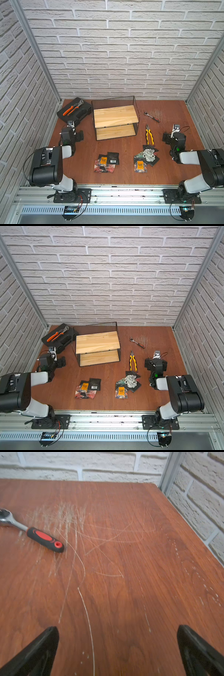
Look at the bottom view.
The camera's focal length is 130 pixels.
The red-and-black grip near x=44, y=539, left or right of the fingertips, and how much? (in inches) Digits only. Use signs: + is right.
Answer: -4.5
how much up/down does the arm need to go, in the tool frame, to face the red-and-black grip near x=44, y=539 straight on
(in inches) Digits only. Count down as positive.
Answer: -1.3
